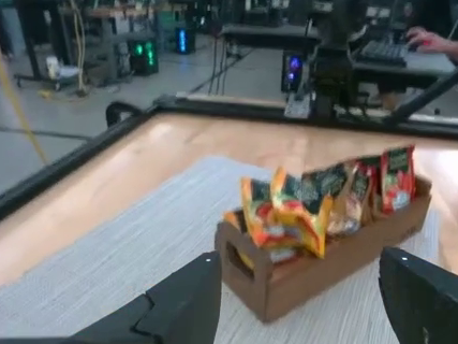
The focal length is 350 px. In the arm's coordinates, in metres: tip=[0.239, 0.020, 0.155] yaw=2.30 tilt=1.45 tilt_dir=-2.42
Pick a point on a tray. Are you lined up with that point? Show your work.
Tray: pixel (349, 253)
Where the gripper would land if it went straight down: below the image
Gap right in the image ≈ 0.075 m
Gap up in the image ≈ 0.176 m
Image right, in the arm's axes = (cos(yaw), sin(yaw)) = (cos(2.30), sin(2.30)) = (-0.666, 0.746)
Image up, in the arm's axes = (-sin(yaw), cos(yaw)) = (-0.746, -0.666)
Move = gap right · image right + gap up · image up = 0.075 · (-0.666, 0.746) + 0.176 · (-0.746, -0.666) = (-0.181, -0.061) m
New position = tip + move = (0.239, 0.020) + (-0.181, -0.061) = (0.058, -0.041) m
Distance to move = √((-0.181)² + (-0.061)²) = 0.191 m
Lined up (within 0.02 m)? 0.191 ≥ 0.02, so no
